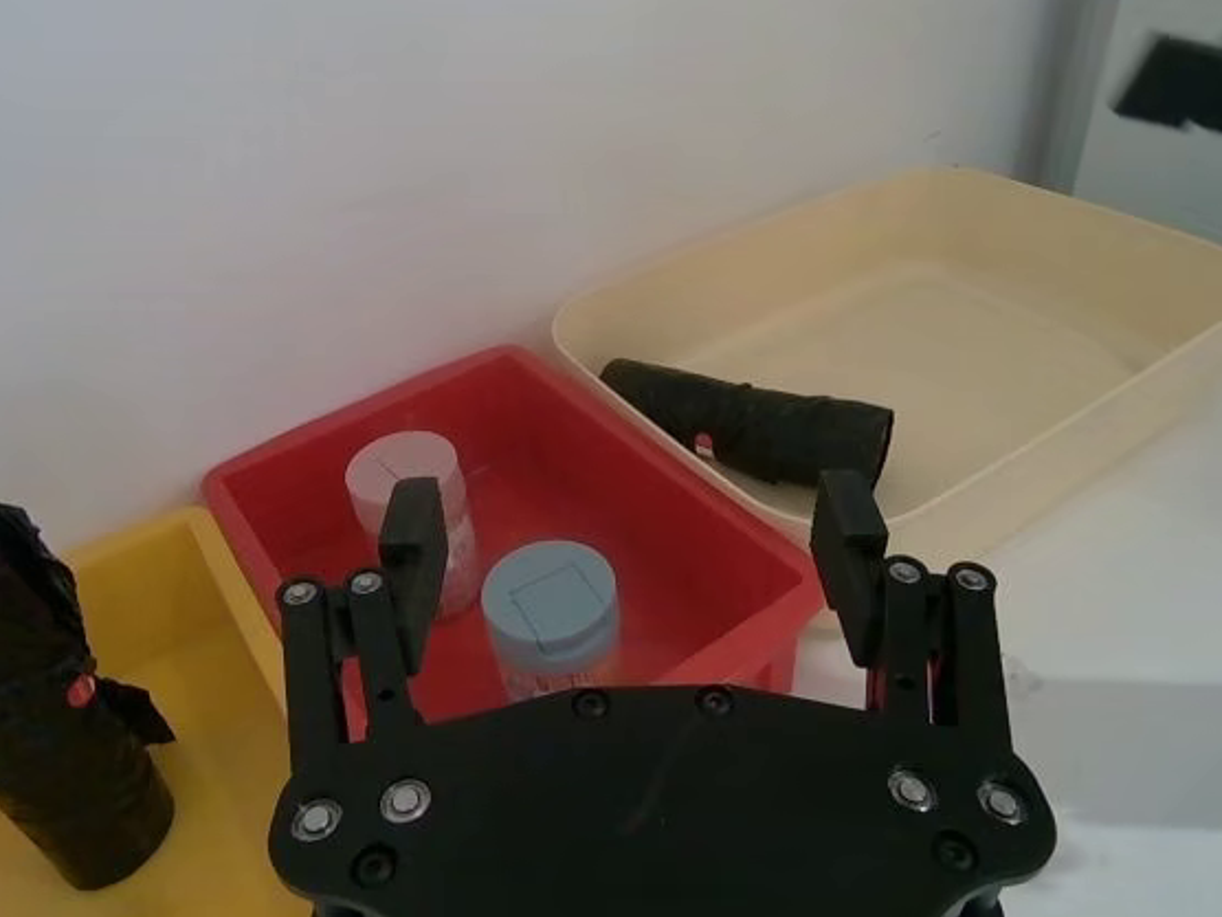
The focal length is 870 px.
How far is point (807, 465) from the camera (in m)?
0.453
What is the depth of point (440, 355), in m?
0.487
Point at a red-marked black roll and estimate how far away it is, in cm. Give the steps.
Position in the image: (774, 436)
Opposite edges: (735, 466), (749, 386)
Apparent span = √((749 − 735)² + (466 − 386)²) = 81 px
Actual span ≈ 4.5 cm
Distance from the camera = focal length × actual span ÷ apparent span = 870 × 4.5 ÷ 81 = 48.3 cm
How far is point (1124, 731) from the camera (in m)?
0.349
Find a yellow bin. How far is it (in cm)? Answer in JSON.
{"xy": [163, 592], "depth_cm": 40.0}
